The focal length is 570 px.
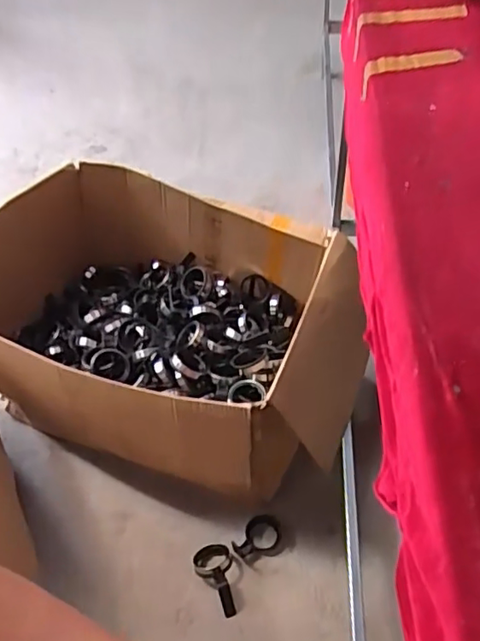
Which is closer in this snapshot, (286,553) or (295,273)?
(286,553)

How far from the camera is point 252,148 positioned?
6.182 ft

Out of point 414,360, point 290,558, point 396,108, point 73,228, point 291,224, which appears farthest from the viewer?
point 73,228

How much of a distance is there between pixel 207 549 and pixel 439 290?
73.0cm

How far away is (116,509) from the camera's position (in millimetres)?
1112

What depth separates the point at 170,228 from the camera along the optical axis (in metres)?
1.335

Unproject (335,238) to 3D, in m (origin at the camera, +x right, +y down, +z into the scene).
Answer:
(0.190, -0.156, 1.132)

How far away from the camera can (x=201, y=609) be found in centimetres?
99.2

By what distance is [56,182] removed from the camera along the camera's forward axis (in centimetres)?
130.9

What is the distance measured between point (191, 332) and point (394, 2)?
0.658m

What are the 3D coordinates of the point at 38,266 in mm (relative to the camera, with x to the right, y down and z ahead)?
(-467, -118, 1404)

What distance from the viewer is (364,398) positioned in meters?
1.283

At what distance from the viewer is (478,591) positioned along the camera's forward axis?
1.139 ft

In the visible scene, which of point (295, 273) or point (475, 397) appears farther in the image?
point (295, 273)

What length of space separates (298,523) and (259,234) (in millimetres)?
614

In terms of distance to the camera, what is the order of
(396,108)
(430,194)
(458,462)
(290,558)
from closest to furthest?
1. (458,462)
2. (430,194)
3. (396,108)
4. (290,558)

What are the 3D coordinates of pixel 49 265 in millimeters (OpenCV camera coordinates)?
(-440, -120, 1406)

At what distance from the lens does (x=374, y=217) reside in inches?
27.63

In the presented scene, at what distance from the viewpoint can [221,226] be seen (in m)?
1.287

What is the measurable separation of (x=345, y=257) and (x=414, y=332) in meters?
0.626

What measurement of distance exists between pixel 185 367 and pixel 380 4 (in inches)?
26.60

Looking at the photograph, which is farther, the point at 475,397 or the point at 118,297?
the point at 118,297

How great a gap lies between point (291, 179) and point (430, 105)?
1.158 meters
